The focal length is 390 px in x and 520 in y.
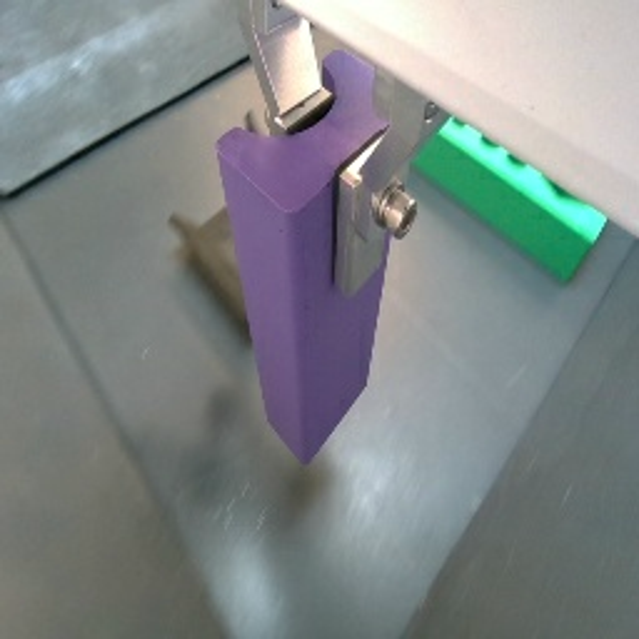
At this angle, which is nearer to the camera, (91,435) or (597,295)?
(91,435)

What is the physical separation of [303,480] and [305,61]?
23.5cm

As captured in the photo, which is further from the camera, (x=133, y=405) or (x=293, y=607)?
(x=133, y=405)

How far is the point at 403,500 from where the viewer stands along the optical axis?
0.989ft

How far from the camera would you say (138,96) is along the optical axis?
48.8cm

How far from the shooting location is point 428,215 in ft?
1.428

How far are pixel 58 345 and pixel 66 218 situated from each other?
14.2 cm

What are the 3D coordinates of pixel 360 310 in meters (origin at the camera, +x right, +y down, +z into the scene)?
(0.024, -0.003, 0.191)

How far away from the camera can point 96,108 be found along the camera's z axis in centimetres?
46.6

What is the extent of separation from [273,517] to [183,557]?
6.6cm

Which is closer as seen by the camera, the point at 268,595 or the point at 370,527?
the point at 268,595

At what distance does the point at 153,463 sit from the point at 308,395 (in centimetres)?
18.1

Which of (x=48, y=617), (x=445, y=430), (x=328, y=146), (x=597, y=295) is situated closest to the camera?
(x=328, y=146)

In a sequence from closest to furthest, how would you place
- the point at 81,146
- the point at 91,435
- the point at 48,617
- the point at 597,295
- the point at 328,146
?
the point at 328,146, the point at 48,617, the point at 91,435, the point at 597,295, the point at 81,146

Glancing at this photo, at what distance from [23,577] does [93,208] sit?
30.7 centimetres

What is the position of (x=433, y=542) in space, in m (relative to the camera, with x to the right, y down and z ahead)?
(0.090, 0.125, 0.289)

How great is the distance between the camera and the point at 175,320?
1.204 ft

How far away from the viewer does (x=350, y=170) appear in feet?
0.410

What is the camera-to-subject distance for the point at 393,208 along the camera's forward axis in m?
0.123

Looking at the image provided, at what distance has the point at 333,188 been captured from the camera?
5.07 inches

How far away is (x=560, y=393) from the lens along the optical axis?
327 mm

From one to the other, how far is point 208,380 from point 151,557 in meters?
0.117

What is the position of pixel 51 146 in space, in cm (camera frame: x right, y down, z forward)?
(-30.1, -15.0, 44.4)
